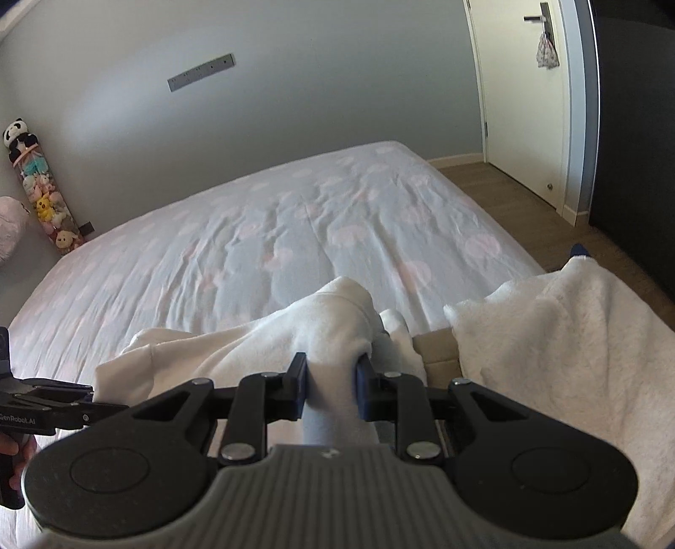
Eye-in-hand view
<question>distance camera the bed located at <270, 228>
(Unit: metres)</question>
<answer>Somewhere near 0.754 metres.</answer>
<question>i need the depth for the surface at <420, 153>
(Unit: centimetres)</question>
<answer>Somewhere near 194.2 centimetres.</answer>
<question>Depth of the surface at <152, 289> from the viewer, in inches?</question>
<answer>I'd say 26.5 inches.</answer>
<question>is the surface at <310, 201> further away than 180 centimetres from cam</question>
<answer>no</answer>
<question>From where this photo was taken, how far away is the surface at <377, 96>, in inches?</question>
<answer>I'd say 66.3 inches.</answer>
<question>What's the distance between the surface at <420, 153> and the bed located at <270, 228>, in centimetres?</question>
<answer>They're about 158.8 centimetres apart.</answer>
